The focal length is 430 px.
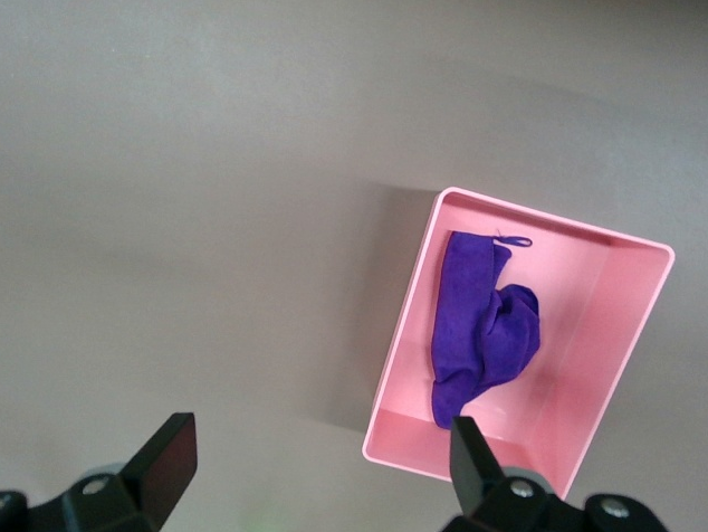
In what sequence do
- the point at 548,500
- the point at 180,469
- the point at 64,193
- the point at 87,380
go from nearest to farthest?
the point at 548,500 → the point at 180,469 → the point at 64,193 → the point at 87,380

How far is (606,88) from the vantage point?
1.565ft

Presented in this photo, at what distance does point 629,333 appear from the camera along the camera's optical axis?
444mm

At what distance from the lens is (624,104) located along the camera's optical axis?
479mm

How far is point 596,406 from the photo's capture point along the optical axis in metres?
0.464

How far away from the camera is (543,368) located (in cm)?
55.7

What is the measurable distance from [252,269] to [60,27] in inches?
14.13

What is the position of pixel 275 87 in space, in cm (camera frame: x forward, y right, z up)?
(50.2, -9.2, 20.7)

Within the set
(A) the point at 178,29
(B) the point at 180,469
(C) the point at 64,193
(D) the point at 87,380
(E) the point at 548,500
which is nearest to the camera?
(E) the point at 548,500

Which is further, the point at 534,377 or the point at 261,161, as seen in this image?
the point at 534,377

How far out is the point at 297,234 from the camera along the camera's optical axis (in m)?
0.540

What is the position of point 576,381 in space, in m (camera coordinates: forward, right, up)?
(0.514, 0.268, -0.139)

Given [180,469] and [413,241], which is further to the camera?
[413,241]

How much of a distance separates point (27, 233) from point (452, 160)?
21.85 inches

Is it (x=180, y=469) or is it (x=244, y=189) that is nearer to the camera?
(x=180, y=469)

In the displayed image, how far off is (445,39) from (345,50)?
11.1cm

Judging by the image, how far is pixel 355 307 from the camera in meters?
0.557

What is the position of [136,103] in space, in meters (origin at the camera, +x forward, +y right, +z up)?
(0.518, -0.261, 0.196)

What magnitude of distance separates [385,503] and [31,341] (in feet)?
1.816

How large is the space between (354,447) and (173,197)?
1.362 feet

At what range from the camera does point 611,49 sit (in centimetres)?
46.8

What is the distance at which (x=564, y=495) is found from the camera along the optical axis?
486mm

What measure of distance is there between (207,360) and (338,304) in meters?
0.200
